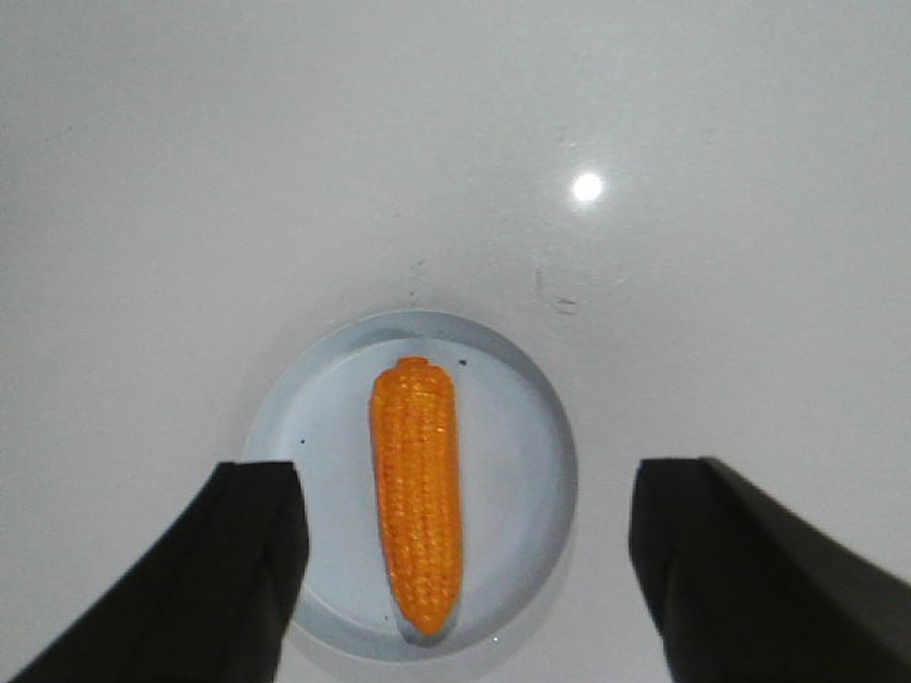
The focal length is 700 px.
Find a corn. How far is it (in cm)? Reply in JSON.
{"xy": [413, 404], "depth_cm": 35.0}
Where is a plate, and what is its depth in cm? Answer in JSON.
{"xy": [517, 451], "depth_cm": 38.0}
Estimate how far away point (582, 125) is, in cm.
42.8
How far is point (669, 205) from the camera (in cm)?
40.7
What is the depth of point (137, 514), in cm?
40.1
